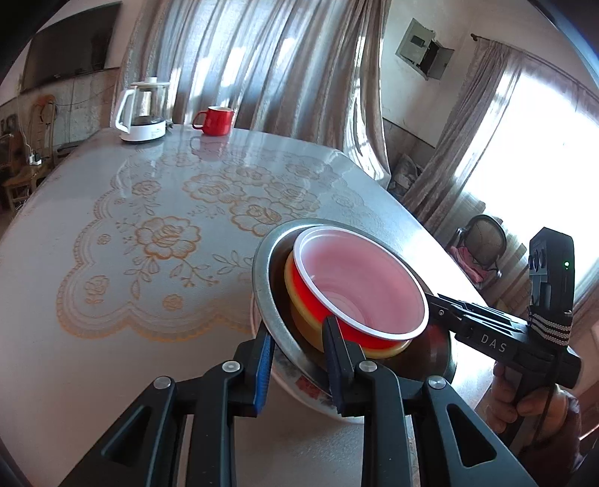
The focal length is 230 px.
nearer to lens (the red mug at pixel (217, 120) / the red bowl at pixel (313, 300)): The red bowl.
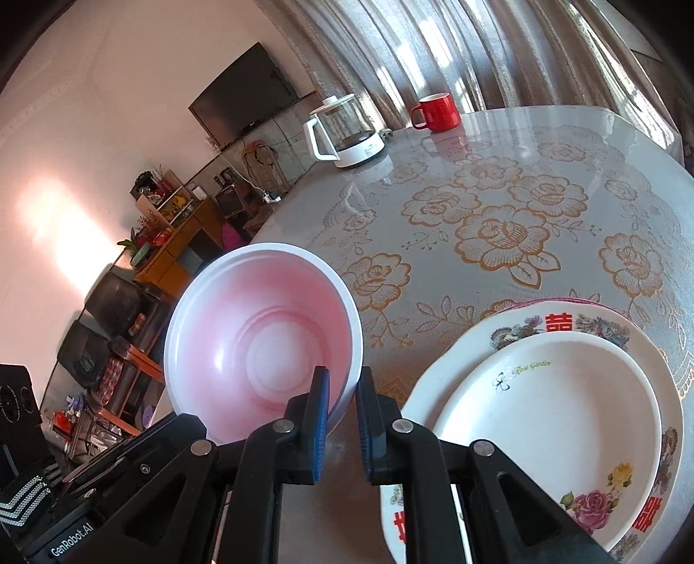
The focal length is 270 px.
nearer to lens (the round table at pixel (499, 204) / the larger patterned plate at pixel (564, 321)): The larger patterned plate.
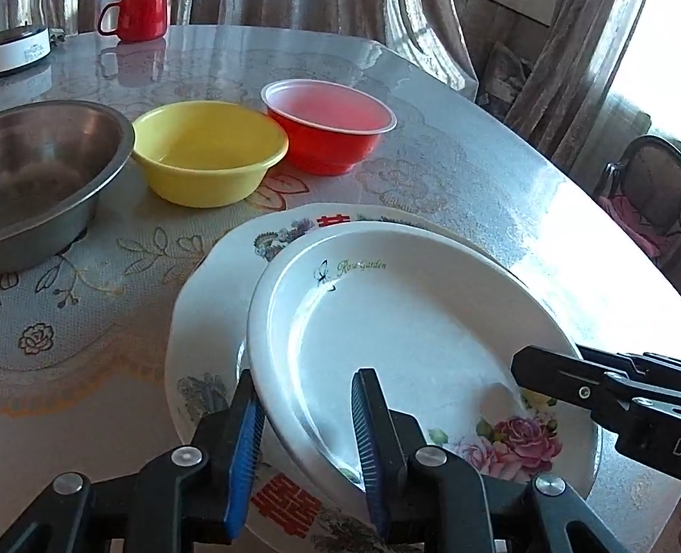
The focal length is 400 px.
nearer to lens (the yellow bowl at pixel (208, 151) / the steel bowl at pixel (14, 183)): The steel bowl.
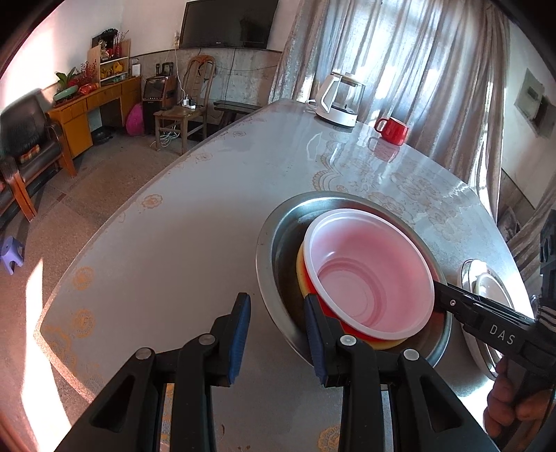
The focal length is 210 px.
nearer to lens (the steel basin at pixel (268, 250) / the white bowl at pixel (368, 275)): The steel basin.
